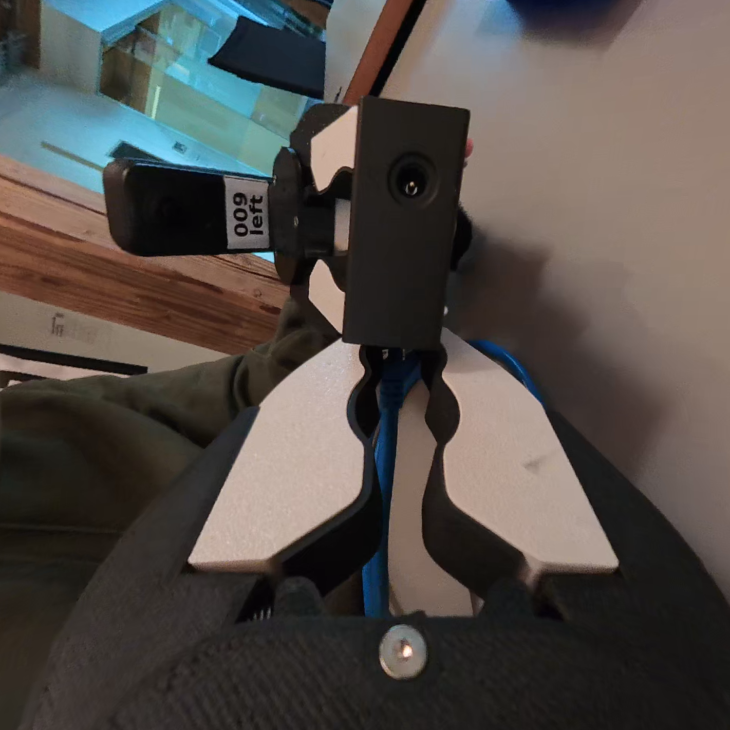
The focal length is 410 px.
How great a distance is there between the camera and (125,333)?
11.165 feet

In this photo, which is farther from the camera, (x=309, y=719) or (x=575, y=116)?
(x=575, y=116)

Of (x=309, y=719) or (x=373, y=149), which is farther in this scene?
(x=373, y=149)

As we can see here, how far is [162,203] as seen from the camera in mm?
217

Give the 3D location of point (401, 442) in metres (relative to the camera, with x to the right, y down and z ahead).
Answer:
(0.028, 0.055, 0.291)

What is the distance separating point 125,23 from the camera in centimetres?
474.4

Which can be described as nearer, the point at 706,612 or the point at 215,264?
the point at 706,612

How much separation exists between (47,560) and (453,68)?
0.531 metres

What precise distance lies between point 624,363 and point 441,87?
0.389m

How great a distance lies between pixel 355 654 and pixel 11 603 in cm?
32.6

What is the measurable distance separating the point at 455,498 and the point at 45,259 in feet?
3.043

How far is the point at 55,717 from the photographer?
0.169 ft

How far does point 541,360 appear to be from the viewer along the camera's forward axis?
194 mm

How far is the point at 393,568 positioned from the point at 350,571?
202 millimetres

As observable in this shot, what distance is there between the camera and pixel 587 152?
0.205 m

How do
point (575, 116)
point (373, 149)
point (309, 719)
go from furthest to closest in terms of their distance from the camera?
point (575, 116)
point (373, 149)
point (309, 719)

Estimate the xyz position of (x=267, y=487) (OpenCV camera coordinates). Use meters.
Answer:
(-0.017, 0.022, 0.078)

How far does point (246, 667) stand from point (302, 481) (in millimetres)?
31

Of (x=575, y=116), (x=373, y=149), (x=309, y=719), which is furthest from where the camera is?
(x=575, y=116)

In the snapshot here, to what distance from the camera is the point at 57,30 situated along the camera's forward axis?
14.242ft

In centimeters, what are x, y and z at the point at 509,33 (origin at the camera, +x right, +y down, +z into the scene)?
(11.7, -26.4, 31.8)

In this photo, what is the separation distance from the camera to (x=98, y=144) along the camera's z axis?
4.248 m

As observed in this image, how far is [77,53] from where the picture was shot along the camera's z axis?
4.478 meters
